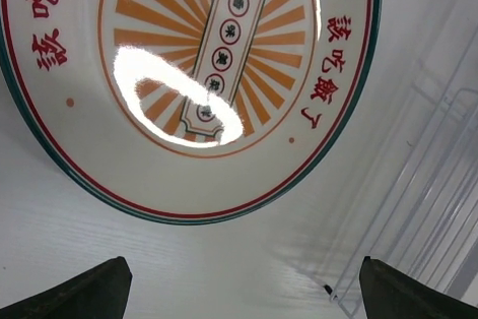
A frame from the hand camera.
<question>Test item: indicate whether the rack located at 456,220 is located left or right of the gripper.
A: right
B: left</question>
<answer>A</answer>
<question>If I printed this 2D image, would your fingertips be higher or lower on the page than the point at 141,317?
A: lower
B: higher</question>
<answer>B</answer>
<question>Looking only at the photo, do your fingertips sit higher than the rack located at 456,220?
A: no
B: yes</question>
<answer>A</answer>
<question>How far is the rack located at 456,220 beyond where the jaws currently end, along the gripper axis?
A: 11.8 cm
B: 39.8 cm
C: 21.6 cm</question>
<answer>C</answer>
